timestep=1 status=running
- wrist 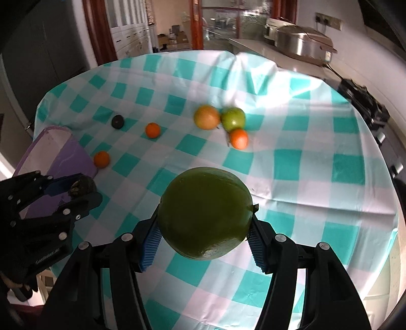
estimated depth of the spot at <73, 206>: 10 cm
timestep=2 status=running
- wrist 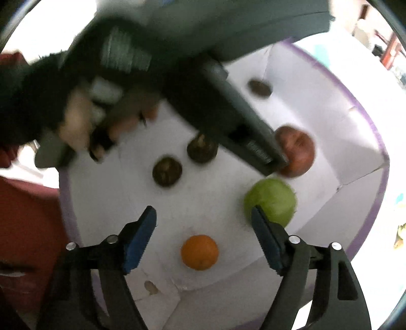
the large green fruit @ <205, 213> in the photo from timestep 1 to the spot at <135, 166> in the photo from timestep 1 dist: 28 cm
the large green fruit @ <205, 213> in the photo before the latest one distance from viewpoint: 8 cm
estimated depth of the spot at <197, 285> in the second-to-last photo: 19 cm
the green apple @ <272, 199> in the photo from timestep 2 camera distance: 14 cm
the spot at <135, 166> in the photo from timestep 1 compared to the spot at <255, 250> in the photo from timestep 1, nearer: the spot at <255, 250> in the photo from timestep 1
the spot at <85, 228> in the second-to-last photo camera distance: 23 cm
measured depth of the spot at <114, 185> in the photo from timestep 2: 20 cm
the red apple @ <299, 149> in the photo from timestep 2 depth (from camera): 16 cm
